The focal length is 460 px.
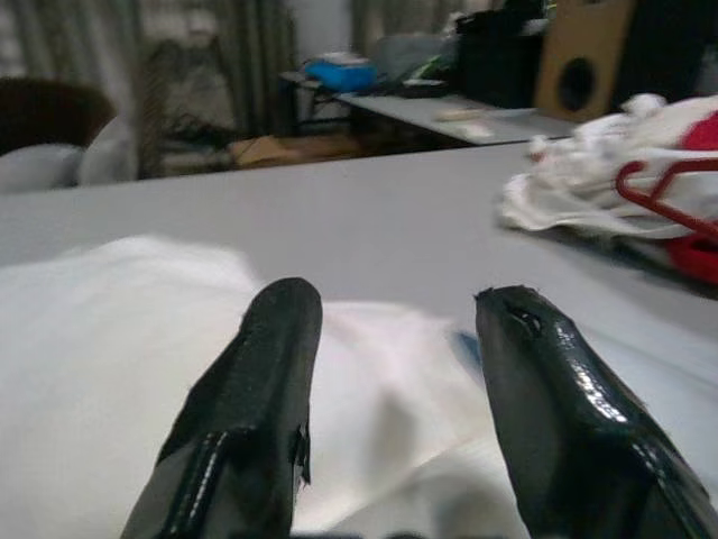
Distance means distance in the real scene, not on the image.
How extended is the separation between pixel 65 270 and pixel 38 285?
1.6 centimetres

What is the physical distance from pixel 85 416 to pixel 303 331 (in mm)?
75

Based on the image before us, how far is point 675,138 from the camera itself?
1.453 feet

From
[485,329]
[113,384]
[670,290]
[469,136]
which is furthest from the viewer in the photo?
[469,136]

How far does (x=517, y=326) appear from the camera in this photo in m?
0.08

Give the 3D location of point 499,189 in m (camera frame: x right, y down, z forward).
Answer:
(0.185, -0.113, 0.609)

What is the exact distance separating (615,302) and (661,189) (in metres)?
0.11

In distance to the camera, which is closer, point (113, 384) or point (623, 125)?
point (113, 384)

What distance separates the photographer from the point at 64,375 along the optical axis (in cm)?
13.0

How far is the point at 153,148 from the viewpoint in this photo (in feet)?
3.98

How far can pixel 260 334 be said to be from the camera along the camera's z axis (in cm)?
7.4

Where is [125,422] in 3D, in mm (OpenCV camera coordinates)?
(-60, 38, 113)

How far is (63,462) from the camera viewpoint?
0.10m

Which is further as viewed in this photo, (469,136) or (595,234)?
(469,136)

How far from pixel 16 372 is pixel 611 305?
375 mm

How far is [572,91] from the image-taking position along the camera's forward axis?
98.9 centimetres

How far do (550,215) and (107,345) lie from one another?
44.4cm

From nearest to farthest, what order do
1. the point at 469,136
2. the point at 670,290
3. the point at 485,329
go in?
the point at 485,329
the point at 670,290
the point at 469,136

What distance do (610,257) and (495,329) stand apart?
40.2cm

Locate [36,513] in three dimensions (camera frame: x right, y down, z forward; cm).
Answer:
(-6.9, 5.1, 9.5)

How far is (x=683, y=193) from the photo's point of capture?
371 mm

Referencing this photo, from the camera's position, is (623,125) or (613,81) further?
(613,81)

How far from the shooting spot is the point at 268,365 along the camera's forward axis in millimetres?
67
